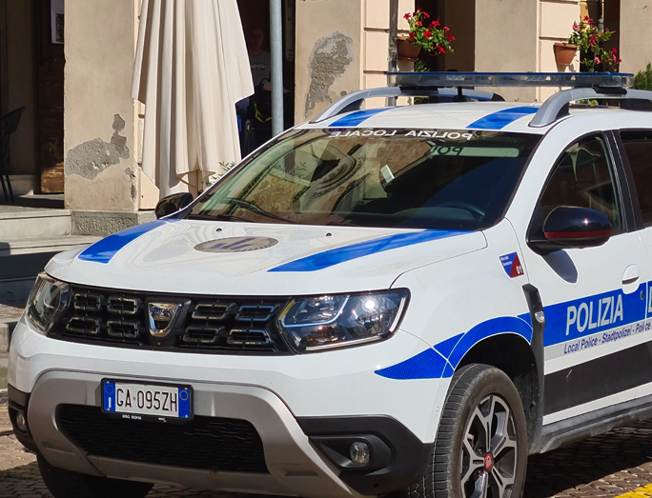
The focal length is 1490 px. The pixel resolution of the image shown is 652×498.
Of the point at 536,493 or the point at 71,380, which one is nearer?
the point at 71,380

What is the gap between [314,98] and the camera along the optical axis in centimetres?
1665

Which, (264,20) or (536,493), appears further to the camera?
(264,20)

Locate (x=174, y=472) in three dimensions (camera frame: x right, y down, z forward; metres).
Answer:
(-0.53, 0.79, 5.24)

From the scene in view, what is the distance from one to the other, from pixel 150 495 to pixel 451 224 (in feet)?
6.23

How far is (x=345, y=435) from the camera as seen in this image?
5.01 meters

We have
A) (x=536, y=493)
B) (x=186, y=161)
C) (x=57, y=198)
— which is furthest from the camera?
(x=57, y=198)

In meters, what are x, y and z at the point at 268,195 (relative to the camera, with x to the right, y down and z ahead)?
(-0.25, -0.23, 6.35)

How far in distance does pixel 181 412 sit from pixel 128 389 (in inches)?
9.1

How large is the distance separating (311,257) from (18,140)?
12.7 m

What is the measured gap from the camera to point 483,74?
22.8 ft

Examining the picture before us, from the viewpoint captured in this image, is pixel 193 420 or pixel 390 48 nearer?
pixel 193 420

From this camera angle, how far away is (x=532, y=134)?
620 cm

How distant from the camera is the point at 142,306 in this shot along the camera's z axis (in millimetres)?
5261

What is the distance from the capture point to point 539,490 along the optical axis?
21.6 ft

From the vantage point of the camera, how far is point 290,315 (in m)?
5.03

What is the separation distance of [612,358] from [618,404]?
8.9 inches

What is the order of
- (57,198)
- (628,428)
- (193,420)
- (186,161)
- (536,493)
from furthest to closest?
(57,198), (186,161), (628,428), (536,493), (193,420)

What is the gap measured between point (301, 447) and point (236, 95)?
231 inches

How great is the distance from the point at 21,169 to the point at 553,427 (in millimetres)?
12397

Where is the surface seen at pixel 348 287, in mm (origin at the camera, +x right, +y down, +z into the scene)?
(76, 129, 5055)

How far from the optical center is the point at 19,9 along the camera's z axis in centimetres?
1710

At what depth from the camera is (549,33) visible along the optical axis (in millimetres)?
19307
